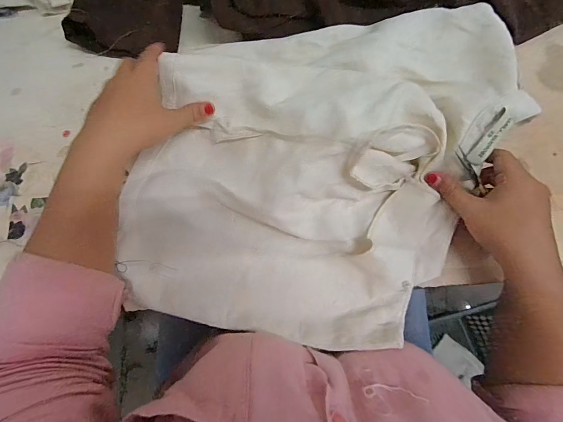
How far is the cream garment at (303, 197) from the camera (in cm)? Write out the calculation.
Edges: (166, 105), (539, 105)
Actual size ≈ 37.8 cm
Size in the image = 539 − 166 = 373 px
Focal length ≈ 320 px
Distance from the camera = focal length × actual size / size in the image = 320 × 37.8 / 373 = 32.4 cm
